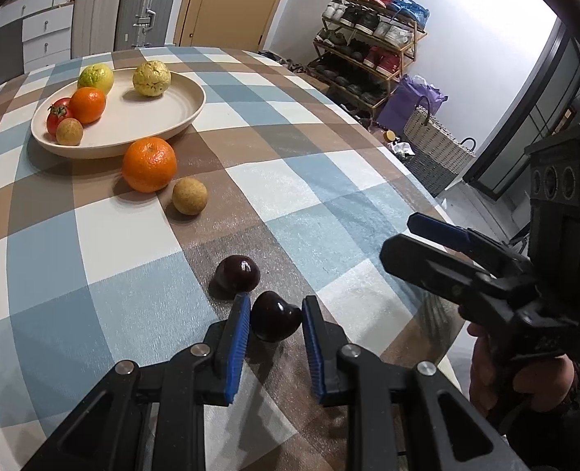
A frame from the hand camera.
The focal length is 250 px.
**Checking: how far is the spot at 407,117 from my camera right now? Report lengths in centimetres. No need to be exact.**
114 centimetres

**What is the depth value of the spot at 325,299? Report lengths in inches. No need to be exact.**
7 inches

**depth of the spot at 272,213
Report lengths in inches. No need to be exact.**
8 inches

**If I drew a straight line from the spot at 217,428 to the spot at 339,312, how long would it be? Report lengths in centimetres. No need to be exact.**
11 centimetres

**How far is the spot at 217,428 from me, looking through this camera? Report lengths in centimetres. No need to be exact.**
9 centimetres

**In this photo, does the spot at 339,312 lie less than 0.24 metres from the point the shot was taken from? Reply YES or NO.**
YES

